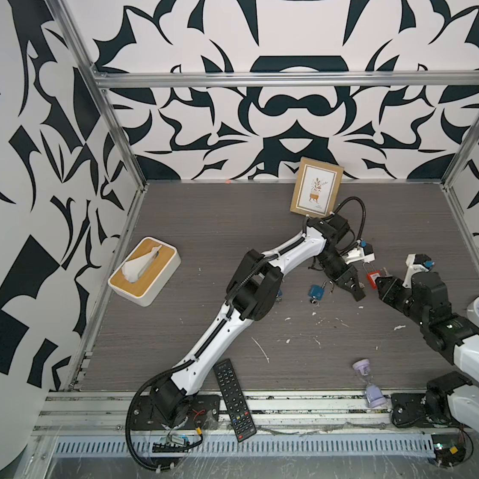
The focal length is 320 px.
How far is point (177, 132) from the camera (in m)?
1.122
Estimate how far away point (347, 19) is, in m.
0.844
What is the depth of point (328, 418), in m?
0.752
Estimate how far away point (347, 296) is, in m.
0.935
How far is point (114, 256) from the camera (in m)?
1.093
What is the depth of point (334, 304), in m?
0.935
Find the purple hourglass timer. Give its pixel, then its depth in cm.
(375, 400), 74.7 cm
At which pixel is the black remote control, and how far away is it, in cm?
(242, 424), 73.0 cm
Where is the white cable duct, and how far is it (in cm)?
(98, 446), 71.4 cm
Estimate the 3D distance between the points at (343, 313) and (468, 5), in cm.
86.8
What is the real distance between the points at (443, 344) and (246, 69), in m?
0.853
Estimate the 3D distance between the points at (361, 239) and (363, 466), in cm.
52.6
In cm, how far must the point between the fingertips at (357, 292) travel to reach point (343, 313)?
7.4
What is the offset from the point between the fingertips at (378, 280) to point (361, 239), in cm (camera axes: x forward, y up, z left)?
5.8, 10.7, 3.0
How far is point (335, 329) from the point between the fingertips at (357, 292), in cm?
12.6
